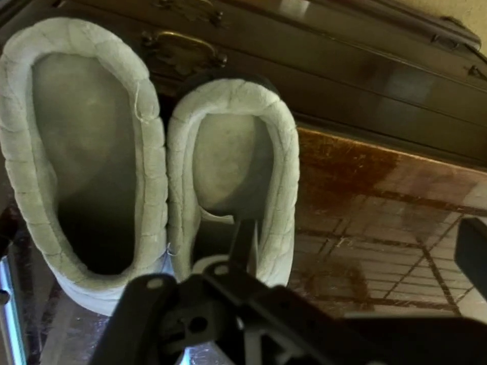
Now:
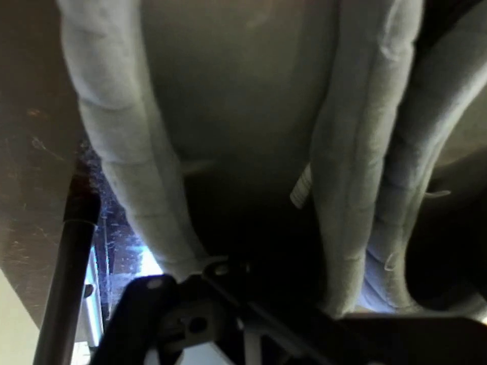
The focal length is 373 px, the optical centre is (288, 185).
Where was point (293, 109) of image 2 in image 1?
[106, 157]
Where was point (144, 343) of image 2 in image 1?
on the gripper
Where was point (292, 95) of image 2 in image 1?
[101, 149]
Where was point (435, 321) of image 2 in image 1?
on the gripper
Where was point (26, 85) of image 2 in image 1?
out of view
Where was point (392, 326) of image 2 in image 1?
on the gripper
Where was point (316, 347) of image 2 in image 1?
on the gripper
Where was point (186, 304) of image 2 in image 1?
on the gripper
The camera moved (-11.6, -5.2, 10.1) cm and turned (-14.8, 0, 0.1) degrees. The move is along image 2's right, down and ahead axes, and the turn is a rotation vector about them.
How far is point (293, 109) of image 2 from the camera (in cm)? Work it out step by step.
Same point in image 1: (106, 157)
Lens distortion: small
Without the rotation = (106, 157) rotated by (14.8, 0, -0.1) degrees = (96, 56)
Parallax in x = 96 - 293 = -197 px
Pixels from centre = 96 - 288 = -192 px
Depth = (focal length · move right - pixels from centre · move ahead) / parallax = (373 · (-11.6) - (-192) · 10.1) / (-197) = (-4326.8 - (-1939.2)) / (-197) = -2387.6 / (-197) = 12.1 cm
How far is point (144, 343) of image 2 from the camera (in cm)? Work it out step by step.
Same point in image 1: it moves with the camera, so can't triangulate
Estimated depth ≈ 8.4 cm
